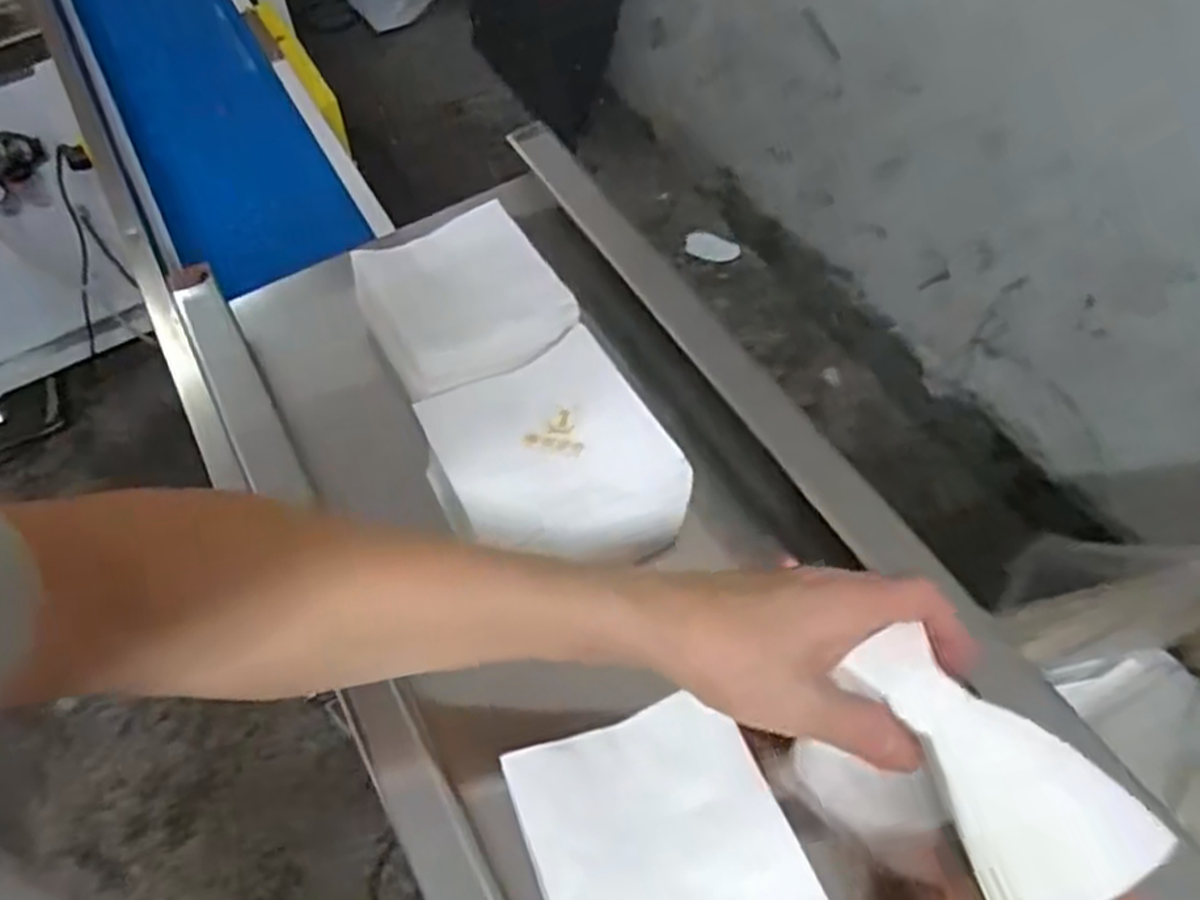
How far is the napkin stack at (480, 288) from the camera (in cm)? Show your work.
Edge pixels: (373, 336), (552, 268)
Real span ≈ 12.3 cm
Apparent span = √((552 − 373)² + (336 − 268)²) = 191 px
Focal length ≈ 920 px
Depth = focal length × real span / apparent span = 920 × 12.3 / 191 = 59.2 cm
